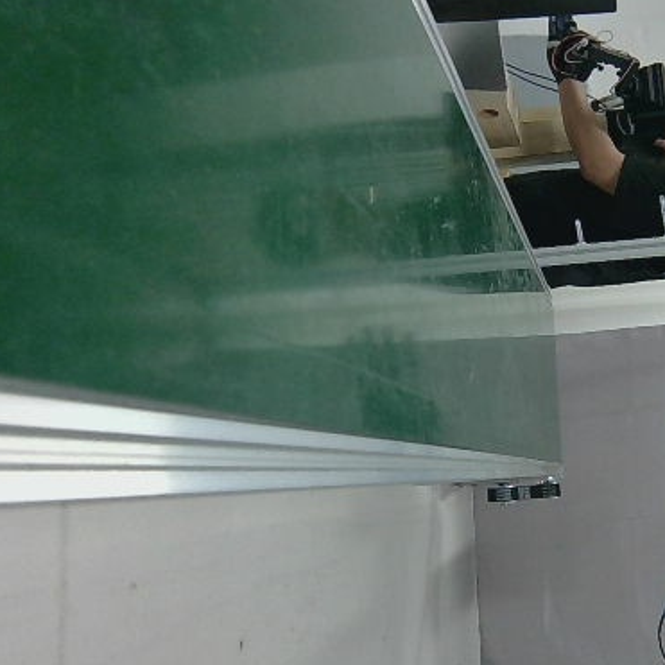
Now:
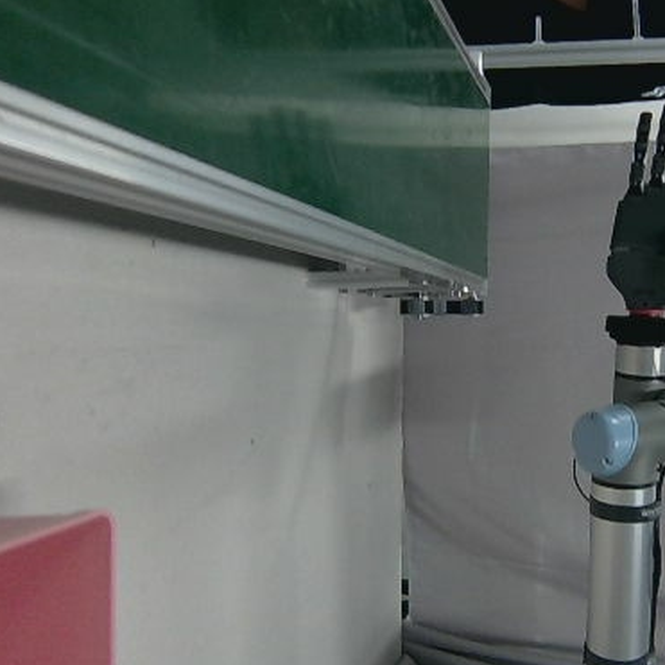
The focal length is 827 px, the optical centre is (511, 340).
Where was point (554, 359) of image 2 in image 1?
[618, 529]
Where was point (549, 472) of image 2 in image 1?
[622, 640]
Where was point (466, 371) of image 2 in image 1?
[536, 546]
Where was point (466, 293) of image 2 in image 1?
[548, 479]
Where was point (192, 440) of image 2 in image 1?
[348, 643]
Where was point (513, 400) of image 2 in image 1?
[582, 571]
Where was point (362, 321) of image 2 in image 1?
[447, 508]
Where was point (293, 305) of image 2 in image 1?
[404, 505]
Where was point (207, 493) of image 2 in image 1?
out of view
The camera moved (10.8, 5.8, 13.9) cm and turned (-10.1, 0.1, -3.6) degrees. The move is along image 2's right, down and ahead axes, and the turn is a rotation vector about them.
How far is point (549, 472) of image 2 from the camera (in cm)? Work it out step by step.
Same point in image 1: (622, 640)
Lens distortion: small
Corrected for the turn = (622, 640) rotated by (10.1, -0.1, 3.6) degrees = (602, 489)
Disparity in x = 602 - 549 = 53 px
Pixels from centre = 602 - 511 = 91 px
Depth = (focal length * move right - pixels from centre * move ahead) / disparity = (827 * 10.8 - 91 * 13.9) / 53 = (8931.6 - 1264.9) / 53 = 7666.7 / 53 = 144.7 cm
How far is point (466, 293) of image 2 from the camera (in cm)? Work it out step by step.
Same point in image 1: (548, 479)
Lens distortion: small
Corrected for the turn = (548, 479) rotated by (10.1, -0.1, 3.6) degrees = (542, 334)
Disparity in x = 542 - 466 = 76 px
Pixels from centre = 542 - 511 = 31 px
Depth = (focal length * move right - pixels from centre * move ahead) / disparity = (827 * 10.8 - 31 * 13.9) / 76 = (8931.6 - 430.9) / 76 = 8500.7 / 76 = 111.9 cm
